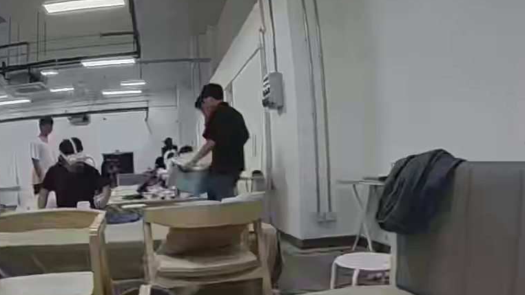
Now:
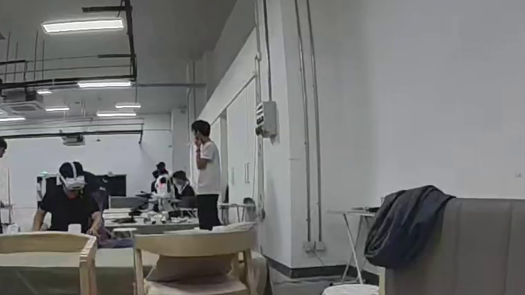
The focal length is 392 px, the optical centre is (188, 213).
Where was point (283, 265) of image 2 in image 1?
[293, 237]
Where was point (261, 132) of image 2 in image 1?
[268, 104]
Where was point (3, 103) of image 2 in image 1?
[7, 86]
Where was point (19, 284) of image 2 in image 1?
[29, 262]
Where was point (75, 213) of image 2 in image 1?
[83, 189]
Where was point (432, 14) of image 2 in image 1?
out of view
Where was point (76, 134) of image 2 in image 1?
[82, 113]
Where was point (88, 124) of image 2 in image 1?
[93, 103]
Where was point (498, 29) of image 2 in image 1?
out of view
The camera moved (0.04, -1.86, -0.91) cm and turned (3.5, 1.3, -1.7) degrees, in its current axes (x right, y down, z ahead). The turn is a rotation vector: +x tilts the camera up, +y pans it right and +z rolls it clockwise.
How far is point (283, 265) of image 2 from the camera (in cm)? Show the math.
Match in image 1: (293, 237)
Lens distortion: small
Corrected for the turn = (293, 237) rotated by (-3.5, -1.3, 1.7) degrees = (283, 264)
Disparity in y = 264 - 265 = -1 px, too small to triangulate
Depth ≈ 407.1 cm
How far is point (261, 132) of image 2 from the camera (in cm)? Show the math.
Match in image 1: (268, 104)
Lens distortion: small
Corrected for the turn = (268, 104) rotated by (-3.5, -1.3, 1.7) degrees = (260, 132)
Disparity in x = 260 - 261 = -1 px, too small to triangulate
Depth ≈ 424.2 cm
